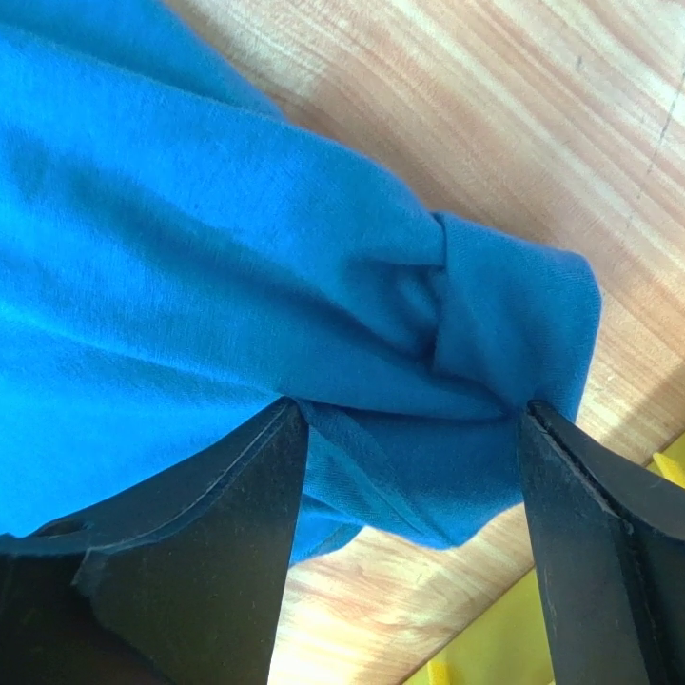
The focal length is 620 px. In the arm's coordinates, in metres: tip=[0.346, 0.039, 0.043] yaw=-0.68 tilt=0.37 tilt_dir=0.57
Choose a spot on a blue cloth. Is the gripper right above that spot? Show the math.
Blue cloth: pixel (119, 263)
Where the gripper would land: (410, 408)
Error right in the image ≈ -0.062 m
Error up in the image ≈ 0.039 m
Image right, in the arm's axes = (cos(yaw), sin(yaw)) = (cos(-0.68), sin(-0.68)) = (0.778, -0.629)
Image up, in the arm's axes = (-sin(yaw), cos(yaw)) = (0.629, 0.778)
Move = error right · image right + error up · image up = -0.062 · (0.778, -0.629) + 0.039 · (0.629, 0.778) = (-0.024, 0.069) m
New position = tip + move = (0.346, 0.039) + (-0.024, 0.069) = (0.322, 0.108) m
Distance to move = √((-0.024)² + 0.069²) = 0.073 m
Lined up (within 0.02 m)? 0.073 ≥ 0.02, so no
